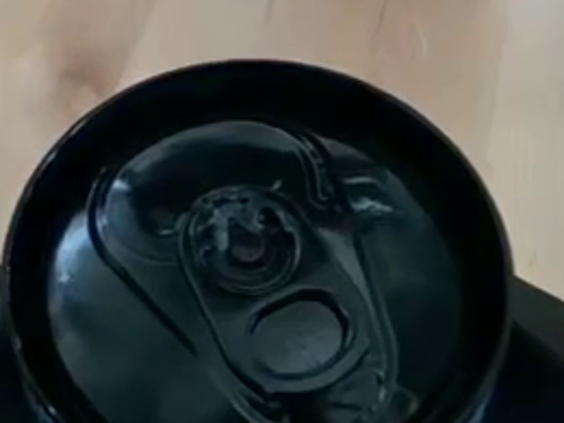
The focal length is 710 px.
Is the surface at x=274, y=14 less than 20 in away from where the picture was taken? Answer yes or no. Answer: yes
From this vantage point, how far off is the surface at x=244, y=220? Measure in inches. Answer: 3.4
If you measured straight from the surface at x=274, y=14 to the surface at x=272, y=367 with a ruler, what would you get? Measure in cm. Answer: 24.6
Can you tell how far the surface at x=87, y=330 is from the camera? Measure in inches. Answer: 3.1
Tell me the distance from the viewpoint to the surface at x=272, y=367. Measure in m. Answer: 0.078
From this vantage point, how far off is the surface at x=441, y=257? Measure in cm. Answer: 8.7
